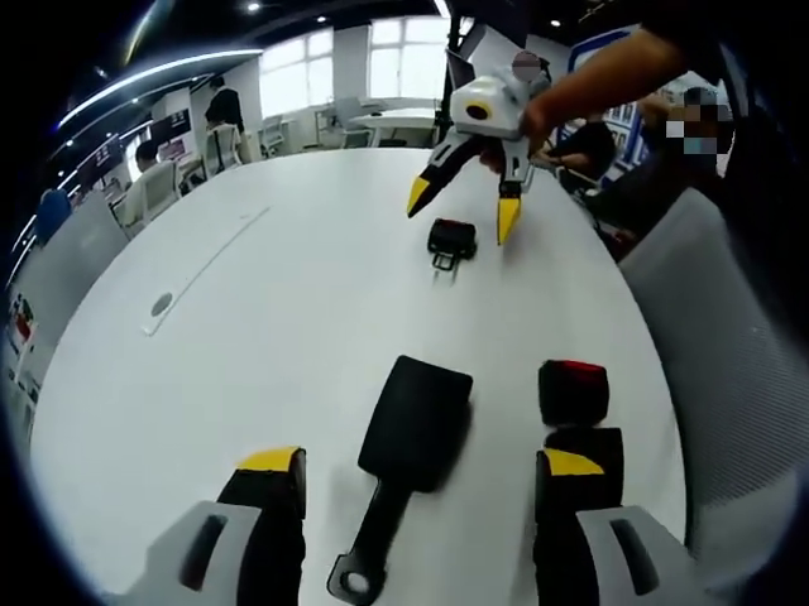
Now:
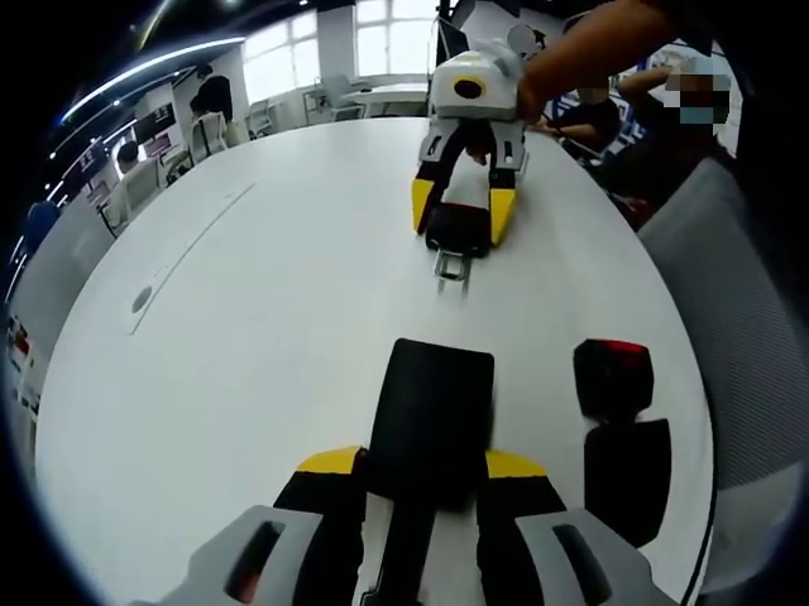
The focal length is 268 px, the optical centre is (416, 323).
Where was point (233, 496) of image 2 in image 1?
hidden
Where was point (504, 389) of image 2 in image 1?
[476, 399]
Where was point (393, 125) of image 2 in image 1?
[401, 156]
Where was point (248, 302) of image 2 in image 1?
[265, 317]
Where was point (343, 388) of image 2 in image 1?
[343, 391]
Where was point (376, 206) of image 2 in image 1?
[378, 238]
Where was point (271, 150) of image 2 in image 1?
[284, 173]
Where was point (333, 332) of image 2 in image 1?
[337, 347]
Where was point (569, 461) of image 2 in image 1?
[530, 462]
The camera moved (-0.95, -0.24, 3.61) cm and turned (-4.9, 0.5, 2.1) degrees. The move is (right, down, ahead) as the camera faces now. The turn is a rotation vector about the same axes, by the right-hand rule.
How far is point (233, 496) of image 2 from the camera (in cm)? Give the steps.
Match in image 1: hidden, so can't triangulate
Estimated depth ≈ 10.1 cm
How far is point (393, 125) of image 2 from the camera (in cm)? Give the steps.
Match in image 1: (401, 156)
Lens distortion: too large to triangulate
Estimated depth ≈ 50.5 cm
